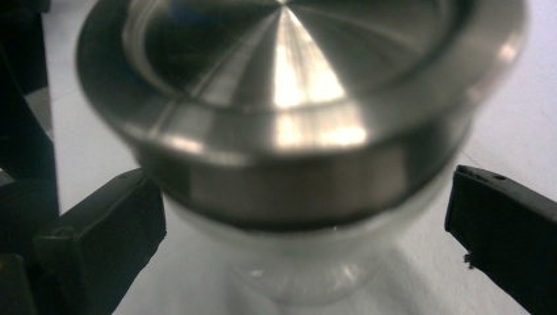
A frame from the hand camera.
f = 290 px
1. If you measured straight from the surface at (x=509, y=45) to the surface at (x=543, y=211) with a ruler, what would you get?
17.8cm.
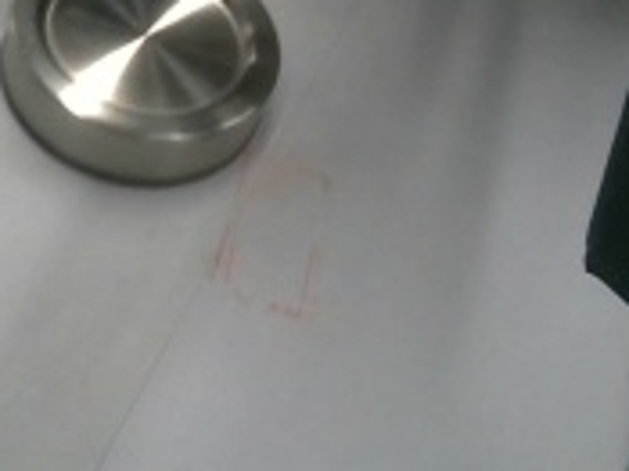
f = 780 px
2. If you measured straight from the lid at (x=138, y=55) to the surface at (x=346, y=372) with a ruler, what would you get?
9.2cm.
